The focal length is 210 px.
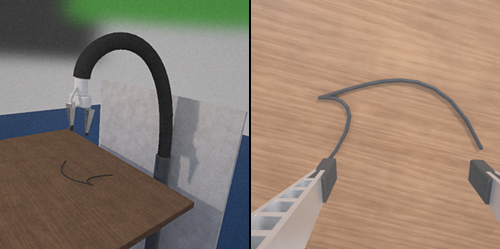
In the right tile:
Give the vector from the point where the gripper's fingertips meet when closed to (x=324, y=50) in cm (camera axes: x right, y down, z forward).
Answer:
(-9.1, -13.5, 18.3)

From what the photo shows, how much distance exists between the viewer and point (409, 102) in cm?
32.5

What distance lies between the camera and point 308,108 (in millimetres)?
333

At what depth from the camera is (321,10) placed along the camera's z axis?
0.302m

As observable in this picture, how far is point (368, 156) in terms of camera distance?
0.346 meters

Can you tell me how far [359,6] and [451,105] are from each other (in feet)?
0.638

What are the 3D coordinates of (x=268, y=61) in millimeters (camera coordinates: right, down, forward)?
(-157, -93, 321)

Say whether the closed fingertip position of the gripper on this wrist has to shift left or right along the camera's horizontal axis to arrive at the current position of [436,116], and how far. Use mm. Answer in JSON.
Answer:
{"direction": "right", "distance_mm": 78}

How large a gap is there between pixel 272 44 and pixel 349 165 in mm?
214

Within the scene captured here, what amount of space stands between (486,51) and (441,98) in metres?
0.092

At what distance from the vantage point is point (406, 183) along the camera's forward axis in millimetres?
354

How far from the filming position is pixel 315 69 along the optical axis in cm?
32.0

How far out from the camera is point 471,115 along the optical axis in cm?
32.5

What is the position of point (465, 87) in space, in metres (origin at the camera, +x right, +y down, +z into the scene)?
(0.135, -0.055, 0.316)

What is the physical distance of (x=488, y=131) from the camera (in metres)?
0.329

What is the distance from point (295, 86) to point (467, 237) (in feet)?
1.262

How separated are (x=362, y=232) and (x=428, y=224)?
0.116m

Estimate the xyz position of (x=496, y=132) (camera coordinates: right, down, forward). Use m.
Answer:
(0.190, 0.012, 0.329)

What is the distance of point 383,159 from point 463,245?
215mm

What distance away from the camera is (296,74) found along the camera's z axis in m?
0.323
